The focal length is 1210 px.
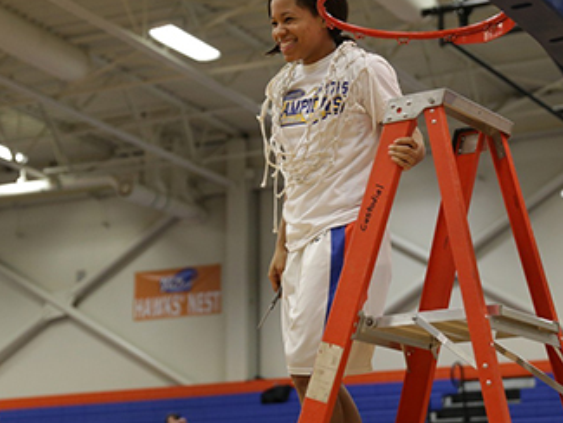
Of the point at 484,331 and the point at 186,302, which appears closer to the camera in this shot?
the point at 484,331

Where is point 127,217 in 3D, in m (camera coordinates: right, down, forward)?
(-2.97, 0.12, 23.21)

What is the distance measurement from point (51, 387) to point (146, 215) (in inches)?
148

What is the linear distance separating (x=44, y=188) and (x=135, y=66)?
3.75 metres

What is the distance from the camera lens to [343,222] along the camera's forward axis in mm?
3414

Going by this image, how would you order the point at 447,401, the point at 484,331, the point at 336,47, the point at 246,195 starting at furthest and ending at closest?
the point at 246,195, the point at 447,401, the point at 336,47, the point at 484,331

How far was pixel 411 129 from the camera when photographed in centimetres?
328

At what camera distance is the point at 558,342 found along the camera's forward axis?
133 inches

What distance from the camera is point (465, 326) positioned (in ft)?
10.7

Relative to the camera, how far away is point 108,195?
23.3m

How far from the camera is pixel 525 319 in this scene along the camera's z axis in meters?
3.22

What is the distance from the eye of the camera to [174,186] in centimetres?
2207

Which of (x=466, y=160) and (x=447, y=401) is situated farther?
(x=447, y=401)

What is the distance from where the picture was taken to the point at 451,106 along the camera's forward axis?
3.30 m

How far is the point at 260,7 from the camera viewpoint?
15.9 m

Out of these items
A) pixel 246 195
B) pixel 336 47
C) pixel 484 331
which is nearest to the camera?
pixel 484 331

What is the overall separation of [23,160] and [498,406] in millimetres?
17173

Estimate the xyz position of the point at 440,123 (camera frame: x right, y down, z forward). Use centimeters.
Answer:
(43, -23, 323)

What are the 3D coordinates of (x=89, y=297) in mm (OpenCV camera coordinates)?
(-3685, 1644, 23074)

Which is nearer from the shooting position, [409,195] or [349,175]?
[349,175]

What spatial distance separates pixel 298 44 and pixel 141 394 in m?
18.2

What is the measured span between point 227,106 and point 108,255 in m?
4.39

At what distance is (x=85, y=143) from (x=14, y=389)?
500 cm
